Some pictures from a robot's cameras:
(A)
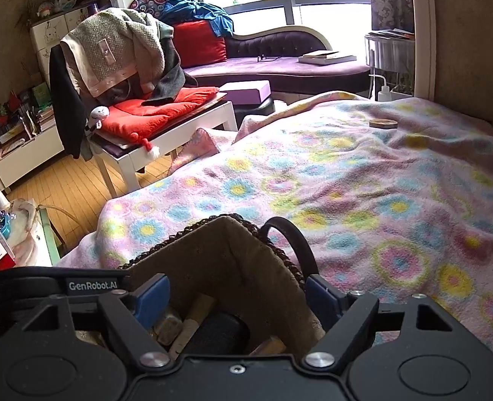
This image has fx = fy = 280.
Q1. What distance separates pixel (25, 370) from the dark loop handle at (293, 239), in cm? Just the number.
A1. 19.3

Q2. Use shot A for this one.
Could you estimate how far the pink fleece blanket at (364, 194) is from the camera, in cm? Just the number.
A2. 43.7

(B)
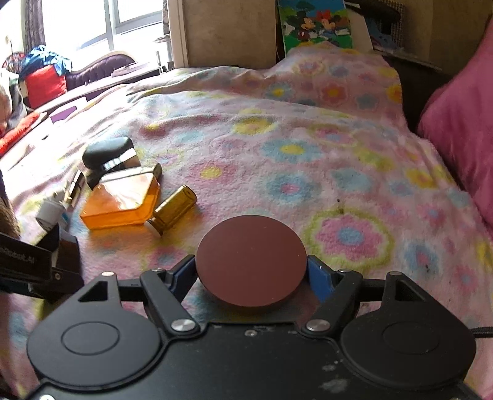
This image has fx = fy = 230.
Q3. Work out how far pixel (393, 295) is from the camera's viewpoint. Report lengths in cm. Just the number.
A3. 6.6

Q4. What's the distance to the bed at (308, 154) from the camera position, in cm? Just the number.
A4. 26.2

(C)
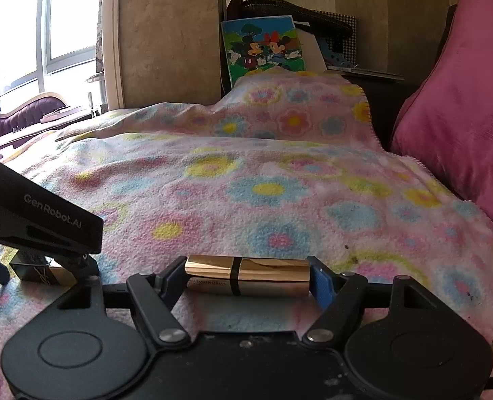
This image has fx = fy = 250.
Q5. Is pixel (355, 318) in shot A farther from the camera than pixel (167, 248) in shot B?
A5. no

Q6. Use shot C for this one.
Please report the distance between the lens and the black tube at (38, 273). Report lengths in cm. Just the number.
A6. 14.0

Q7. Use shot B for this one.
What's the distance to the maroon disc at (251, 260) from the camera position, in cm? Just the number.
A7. 12.6

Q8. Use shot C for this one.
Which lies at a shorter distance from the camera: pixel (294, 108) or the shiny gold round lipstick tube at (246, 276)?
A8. shiny gold round lipstick tube at (246, 276)

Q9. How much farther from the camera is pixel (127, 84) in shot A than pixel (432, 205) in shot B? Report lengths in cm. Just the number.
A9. 77.0

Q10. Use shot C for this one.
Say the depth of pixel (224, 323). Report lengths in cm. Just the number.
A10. 12.2

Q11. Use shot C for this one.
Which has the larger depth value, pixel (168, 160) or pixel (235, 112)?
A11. pixel (235, 112)

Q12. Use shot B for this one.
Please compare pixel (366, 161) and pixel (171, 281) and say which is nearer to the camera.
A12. pixel (171, 281)

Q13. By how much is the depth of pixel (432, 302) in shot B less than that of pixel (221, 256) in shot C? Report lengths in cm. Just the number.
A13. 7.3

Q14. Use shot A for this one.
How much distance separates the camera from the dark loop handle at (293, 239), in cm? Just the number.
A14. 21.3

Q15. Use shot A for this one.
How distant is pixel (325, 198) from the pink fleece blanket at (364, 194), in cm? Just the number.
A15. 6.8

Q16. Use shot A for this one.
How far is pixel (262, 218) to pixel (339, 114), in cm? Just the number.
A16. 44.7

